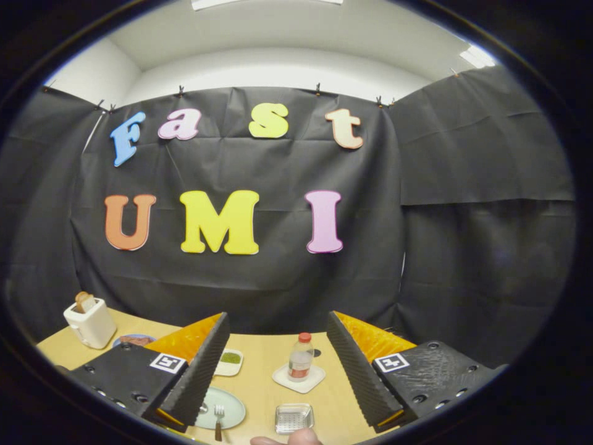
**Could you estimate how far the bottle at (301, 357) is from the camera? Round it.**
36 cm

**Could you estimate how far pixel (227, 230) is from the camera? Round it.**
81 cm

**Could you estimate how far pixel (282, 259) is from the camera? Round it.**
83 cm

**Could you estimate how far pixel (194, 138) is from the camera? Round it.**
81 cm

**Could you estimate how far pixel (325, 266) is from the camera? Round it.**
87 cm

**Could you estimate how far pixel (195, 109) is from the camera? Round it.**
81 cm

